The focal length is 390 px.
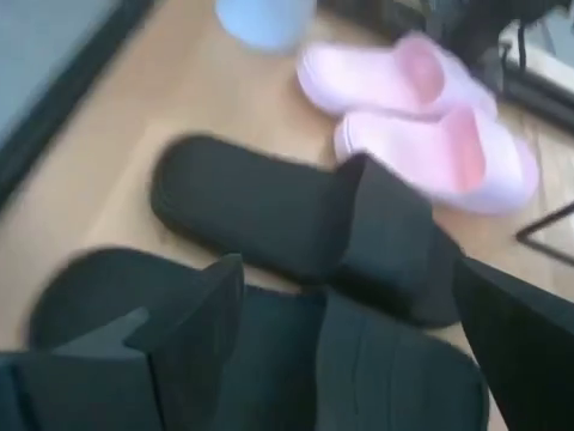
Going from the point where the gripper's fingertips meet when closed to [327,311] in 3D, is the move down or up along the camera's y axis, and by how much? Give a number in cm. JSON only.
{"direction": "down", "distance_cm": 3.8}

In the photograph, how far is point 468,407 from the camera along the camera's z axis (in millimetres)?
264

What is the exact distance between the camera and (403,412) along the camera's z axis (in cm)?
22.7

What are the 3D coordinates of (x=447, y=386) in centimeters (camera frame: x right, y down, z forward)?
(11.0, 11.7, 25.8)

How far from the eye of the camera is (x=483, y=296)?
8.8 centimetres

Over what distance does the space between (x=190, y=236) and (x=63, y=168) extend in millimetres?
106

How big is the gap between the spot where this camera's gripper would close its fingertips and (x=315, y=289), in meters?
0.19

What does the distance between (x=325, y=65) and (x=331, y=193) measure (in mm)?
142

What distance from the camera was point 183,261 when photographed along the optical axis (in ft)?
0.96

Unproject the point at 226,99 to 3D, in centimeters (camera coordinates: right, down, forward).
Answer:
(-5.6, -10.8, 37.2)

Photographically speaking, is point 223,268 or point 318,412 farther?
point 318,412

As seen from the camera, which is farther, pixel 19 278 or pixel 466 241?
pixel 466 241

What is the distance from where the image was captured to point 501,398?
82 mm

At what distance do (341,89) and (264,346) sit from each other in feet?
0.81

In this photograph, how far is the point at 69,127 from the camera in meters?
0.31

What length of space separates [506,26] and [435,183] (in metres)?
0.24

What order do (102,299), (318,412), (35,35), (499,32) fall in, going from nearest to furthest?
(318,412)
(102,299)
(35,35)
(499,32)

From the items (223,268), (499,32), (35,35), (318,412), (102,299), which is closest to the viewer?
(223,268)

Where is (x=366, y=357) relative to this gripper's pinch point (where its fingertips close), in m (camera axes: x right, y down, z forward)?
(0.029, 0.066, 0.122)

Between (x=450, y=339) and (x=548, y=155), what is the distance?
1.093 ft

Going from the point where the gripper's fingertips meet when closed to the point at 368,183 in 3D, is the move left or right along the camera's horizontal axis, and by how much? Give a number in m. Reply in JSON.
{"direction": "right", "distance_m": 0.042}

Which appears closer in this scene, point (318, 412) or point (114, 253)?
point (318, 412)

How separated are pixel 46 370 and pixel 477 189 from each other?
0.39 metres

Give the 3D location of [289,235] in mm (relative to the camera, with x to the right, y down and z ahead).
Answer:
(3, 15, 298)

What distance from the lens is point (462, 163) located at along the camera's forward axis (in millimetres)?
380

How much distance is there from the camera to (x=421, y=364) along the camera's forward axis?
0.804 feet

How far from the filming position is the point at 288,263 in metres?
0.29
